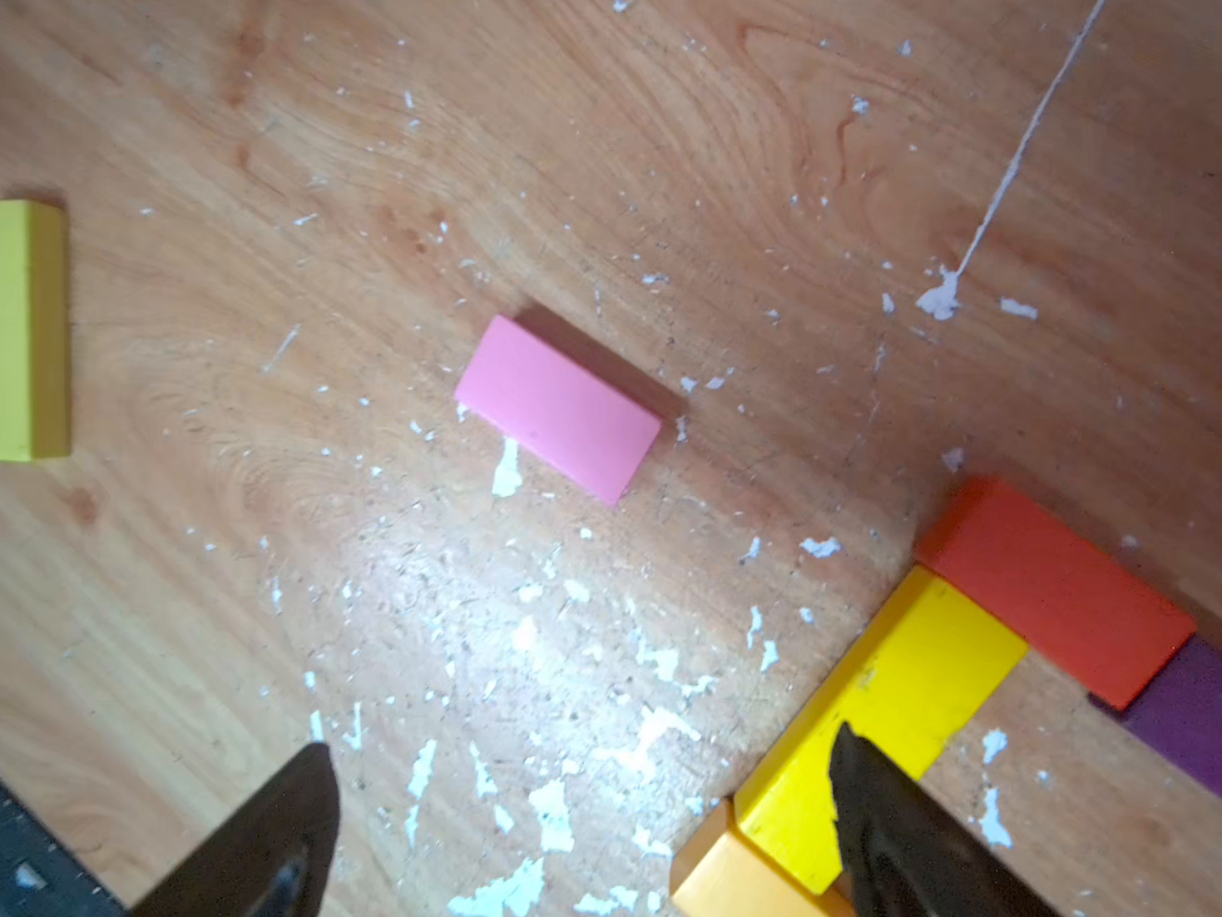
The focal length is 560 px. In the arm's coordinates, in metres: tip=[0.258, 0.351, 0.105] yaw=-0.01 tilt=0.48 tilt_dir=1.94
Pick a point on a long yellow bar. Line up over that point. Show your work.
Long yellow bar: pixel (932, 656)
Spot straight below the gripper: (640, 614)
Error right in the image ≈ 0.082 m
Error up in the image ≈ -0.002 m
Image right, in the arm's axes = (cos(yaw), sin(yaw)) = (cos(-0.01), sin(-0.01)) = (1.000, -0.010)
Image up, in the arm's axes = (-sin(yaw), cos(yaw)) = (0.010, 1.000)
Move = error right · image right + error up · image up = 0.082 · (1.000, -0.010) + (-0.002) · (0.010, 1.000) = (0.082, -0.003) m
New position = tip + move = (0.258, 0.351) + (0.082, -0.003) = (0.340, 0.348) m
Length of the move = √(0.082² + (-0.003)²) = 0.082 m
Lined up before the move (within 0.02 m)? 0.082 ≥ 0.02, so no
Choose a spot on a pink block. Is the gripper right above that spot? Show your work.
Pink block: pixel (544, 399)
Spot straight below the gripper: (640, 614)
Error right in the image ≈ -0.029 m
Error up in the image ≈ 0.065 m
Image right, in the arm's axes = (cos(yaw), sin(yaw)) = (cos(-0.01), sin(-0.01)) = (1.000, -0.010)
Image up, in the arm's axes = (-sin(yaw), cos(yaw)) = (0.010, 1.000)
Move = error right · image right + error up · image up = -0.029 · (1.000, -0.010) + 0.065 · (0.010, 1.000) = (-0.028, 0.065) m
New position = tip + move = (0.258, 0.351) + (-0.028, 0.065) = (0.230, 0.416) m
Length of the move = √((-0.028)² + 0.065²) = 0.071 m
Lined up (within 0.02 m)? 0.071 ≥ 0.02, so no
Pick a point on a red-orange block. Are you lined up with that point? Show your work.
Red-orange block: pixel (1098, 622)
Spot straight below the gripper: (640, 614)
Error right in the image ≈ 0.122 m
Error up in the image ≈ 0.010 m
Image right, in the arm's axes = (cos(yaw), sin(yaw)) = (cos(-0.01), sin(-0.01)) = (1.000, -0.010)
Image up, in the arm's axes = (-sin(yaw), cos(yaw)) = (0.010, 1.000)
Move = error right · image right + error up · image up = 0.122 · (1.000, -0.010) + 0.010 · (0.010, 1.000) = (0.122, 0.009) m
New position = tip + move = (0.258, 0.351) + (0.122, 0.009) = (0.380, 0.360) m
Length of the move = √(0.122² + 0.009²) = 0.122 m
Lined up (within 0.02 m)? 0.122 ≥ 0.02, so no
